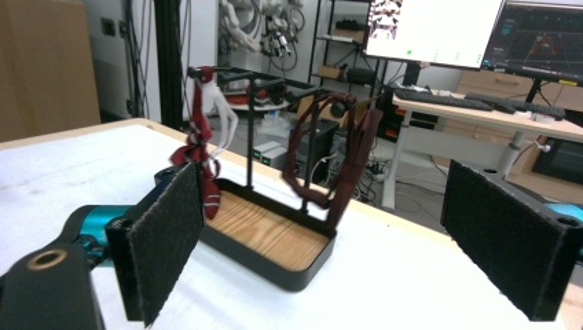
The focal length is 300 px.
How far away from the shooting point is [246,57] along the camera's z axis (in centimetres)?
294.2

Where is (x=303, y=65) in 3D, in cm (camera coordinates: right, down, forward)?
(13.0, -110.1, 331.9)

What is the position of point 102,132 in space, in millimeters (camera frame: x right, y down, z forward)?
(-399, -67, 626)

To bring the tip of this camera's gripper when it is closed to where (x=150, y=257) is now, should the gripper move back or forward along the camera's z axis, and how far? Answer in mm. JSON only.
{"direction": "back", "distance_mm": 45}

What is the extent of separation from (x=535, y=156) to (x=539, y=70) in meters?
0.88

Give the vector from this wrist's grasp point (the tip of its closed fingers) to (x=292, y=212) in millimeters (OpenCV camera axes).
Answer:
(-8, 57, 281)

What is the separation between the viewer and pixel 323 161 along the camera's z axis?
69.97 inches

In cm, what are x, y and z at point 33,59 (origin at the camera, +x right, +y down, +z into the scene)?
(-134.1, -54.4, 154.4)

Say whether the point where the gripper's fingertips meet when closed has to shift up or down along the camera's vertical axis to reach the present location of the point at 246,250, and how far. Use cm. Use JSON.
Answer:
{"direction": "down", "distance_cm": 8.4}

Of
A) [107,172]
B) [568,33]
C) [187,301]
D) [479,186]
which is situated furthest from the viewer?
[568,33]

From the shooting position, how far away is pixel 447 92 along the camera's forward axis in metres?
1.57

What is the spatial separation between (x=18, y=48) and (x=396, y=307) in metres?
2.02

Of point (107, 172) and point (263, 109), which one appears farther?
point (263, 109)

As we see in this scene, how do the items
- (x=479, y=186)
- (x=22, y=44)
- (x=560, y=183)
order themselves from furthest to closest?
1. (x=560, y=183)
2. (x=22, y=44)
3. (x=479, y=186)

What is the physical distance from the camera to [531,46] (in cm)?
139.4

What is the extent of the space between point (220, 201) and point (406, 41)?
1478 mm

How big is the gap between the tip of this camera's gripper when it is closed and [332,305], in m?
0.23

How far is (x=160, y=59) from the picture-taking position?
1.39 m

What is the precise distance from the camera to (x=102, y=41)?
6.791 ft

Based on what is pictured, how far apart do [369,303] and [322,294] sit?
48 millimetres

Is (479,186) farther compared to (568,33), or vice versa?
(568,33)

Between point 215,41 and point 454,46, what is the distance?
1817 mm

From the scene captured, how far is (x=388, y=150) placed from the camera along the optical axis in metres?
2.62

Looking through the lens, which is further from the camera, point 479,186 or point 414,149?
point 414,149

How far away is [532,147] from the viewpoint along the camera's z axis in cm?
201.3

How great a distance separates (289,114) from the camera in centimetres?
323.0

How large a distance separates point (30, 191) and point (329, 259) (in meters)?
0.41
